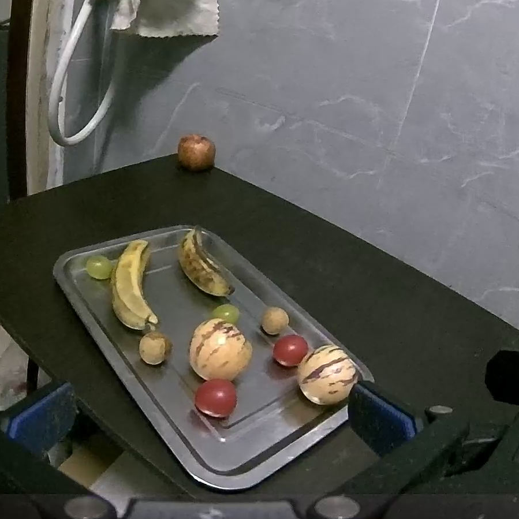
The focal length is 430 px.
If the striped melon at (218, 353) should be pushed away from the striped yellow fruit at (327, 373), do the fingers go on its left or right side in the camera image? right
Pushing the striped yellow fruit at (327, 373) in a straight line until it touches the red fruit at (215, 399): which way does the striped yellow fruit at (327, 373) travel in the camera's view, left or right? left
